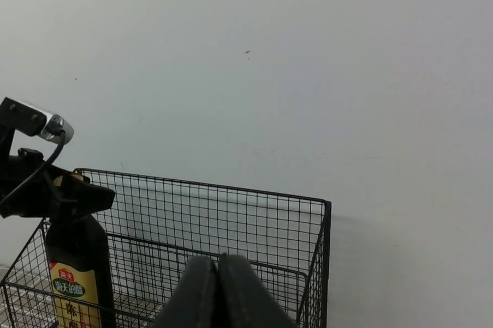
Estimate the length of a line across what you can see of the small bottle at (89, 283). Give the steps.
True size ~ 7.2 cm
Endpoints: (52, 288), (111, 281)
Apparent size = sqrt((111 - 52)**2 + (288 - 281)**2) = 59 px
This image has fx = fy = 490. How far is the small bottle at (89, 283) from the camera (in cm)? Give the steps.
Depth = focal length * true size / apparent size = 490 * 7.2 / 59 = 59.8 cm
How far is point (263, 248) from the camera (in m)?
0.68
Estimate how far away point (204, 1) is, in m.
0.60
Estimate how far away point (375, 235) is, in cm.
60.4
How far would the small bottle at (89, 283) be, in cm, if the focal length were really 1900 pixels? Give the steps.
Depth = focal length * true size / apparent size = 1900 * 7.2 / 59 = 231.9 cm
